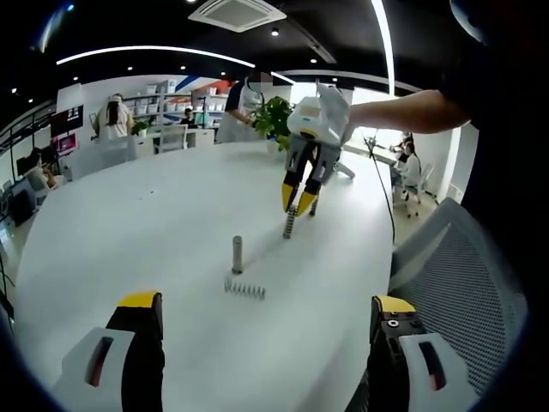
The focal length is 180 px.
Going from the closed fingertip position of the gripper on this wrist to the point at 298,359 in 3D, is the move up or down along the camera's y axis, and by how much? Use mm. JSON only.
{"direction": "down", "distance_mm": 89}

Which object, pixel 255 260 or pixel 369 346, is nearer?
pixel 369 346

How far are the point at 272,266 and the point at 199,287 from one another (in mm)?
109

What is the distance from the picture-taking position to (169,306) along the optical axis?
0.172 m

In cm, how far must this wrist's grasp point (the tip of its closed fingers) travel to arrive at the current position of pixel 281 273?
13.6

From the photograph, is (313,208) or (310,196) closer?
(310,196)

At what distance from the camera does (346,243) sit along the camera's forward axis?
1.064 feet

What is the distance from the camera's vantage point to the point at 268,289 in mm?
220

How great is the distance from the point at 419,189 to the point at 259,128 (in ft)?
10.512

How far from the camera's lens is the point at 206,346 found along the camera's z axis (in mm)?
140

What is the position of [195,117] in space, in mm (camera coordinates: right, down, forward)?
(-1616, -2049, 3251)

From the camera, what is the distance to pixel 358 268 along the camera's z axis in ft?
0.868

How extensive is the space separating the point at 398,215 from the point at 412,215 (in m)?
0.438

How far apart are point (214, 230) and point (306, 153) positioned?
0.209 m

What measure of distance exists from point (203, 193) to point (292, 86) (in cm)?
592.8

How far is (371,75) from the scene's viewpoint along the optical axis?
3218mm

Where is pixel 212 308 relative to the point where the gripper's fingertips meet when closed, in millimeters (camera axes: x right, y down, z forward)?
(-72, 53, 68)

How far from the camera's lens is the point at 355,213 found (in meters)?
0.441

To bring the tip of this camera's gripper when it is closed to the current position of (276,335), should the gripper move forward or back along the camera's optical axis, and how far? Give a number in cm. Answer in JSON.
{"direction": "forward", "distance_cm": 4.8}

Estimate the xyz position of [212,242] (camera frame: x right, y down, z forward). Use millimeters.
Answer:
(-98, 49, 290)

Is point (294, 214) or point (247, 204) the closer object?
point (294, 214)

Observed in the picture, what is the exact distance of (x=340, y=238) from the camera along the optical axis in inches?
13.26

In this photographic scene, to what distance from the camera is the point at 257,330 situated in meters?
0.167

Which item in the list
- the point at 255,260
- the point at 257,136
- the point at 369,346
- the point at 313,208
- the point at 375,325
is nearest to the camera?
the point at 375,325

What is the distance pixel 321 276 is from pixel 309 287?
30 mm

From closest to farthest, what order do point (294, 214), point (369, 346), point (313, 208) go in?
1. point (369, 346)
2. point (294, 214)
3. point (313, 208)

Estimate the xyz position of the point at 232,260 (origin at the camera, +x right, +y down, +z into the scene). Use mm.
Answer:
(-58, 70, 260)
